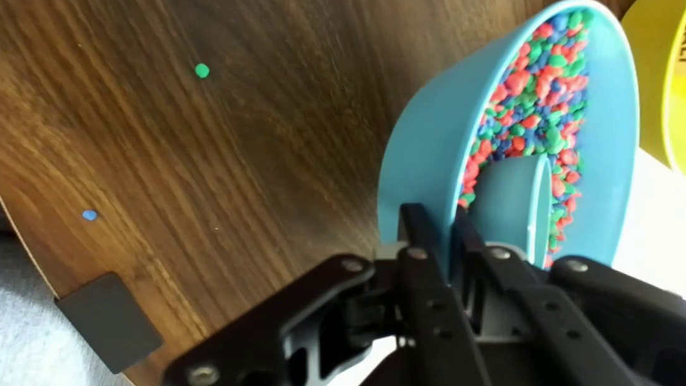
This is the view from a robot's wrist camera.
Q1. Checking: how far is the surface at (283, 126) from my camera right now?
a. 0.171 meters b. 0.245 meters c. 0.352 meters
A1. b.

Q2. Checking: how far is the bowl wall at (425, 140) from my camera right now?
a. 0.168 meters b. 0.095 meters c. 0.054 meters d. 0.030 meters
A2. a.

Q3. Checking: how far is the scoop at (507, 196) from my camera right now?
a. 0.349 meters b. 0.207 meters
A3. b.

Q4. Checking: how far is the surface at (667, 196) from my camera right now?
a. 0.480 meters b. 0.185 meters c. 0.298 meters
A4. a.

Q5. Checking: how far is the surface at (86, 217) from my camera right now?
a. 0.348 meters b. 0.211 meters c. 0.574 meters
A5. b.

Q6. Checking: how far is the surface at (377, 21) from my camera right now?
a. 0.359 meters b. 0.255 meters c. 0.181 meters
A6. b.

